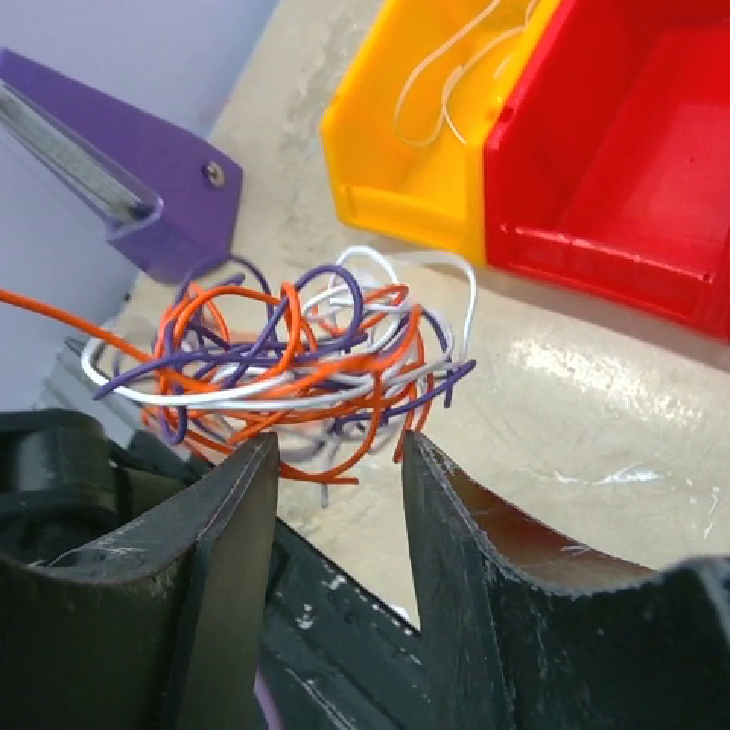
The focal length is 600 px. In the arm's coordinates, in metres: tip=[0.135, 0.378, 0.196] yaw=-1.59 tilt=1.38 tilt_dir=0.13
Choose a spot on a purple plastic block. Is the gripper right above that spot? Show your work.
Purple plastic block: pixel (193, 181)
Spot straight below the gripper: (578, 545)
Gap right in the picture ≈ -0.234 m
Gap up in the picture ≈ 0.307 m
Picture right, in the arm's axes = (cos(yaw), sin(yaw)) = (cos(-1.59), sin(-1.59)) = (-0.019, -1.000)
Picture up, in the arm's axes = (-sin(yaw), cos(yaw)) = (1.000, -0.019)
Move = gap right * picture right + gap up * picture up = -0.234 * (-0.019, -1.000) + 0.307 * (1.000, -0.019) = (0.311, 0.228) m
Goal = tip + move = (0.135, 0.378) + (0.311, 0.228) = (0.446, 0.606) m
Length of the move = sqrt(0.311^2 + 0.228^2) = 0.386 m
Lined up (within 0.02 m)? 0.386 >= 0.02, so no
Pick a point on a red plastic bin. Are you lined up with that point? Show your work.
Red plastic bin: pixel (642, 143)
Spot straight below the gripper: (578, 545)
Gap right in the picture ≈ 0.073 m
Gap up in the picture ≈ 0.196 m
Picture right, in the arm's axes = (cos(yaw), sin(yaw)) = (cos(-1.59), sin(-1.59)) = (-0.019, -1.000)
Picture up, in the arm's axes = (-sin(yaw), cos(yaw)) = (1.000, -0.019)
Move = gap right * picture right + gap up * picture up = 0.073 * (-0.019, -1.000) + 0.196 * (1.000, -0.019) = (0.195, -0.077) m
Goal = tip + move = (0.135, 0.378) + (0.195, -0.077) = (0.330, 0.301) m
Length of the move = sqrt(0.195^2 + (-0.077)^2) = 0.210 m
Lined up (within 0.02 m)? 0.210 >= 0.02, so no
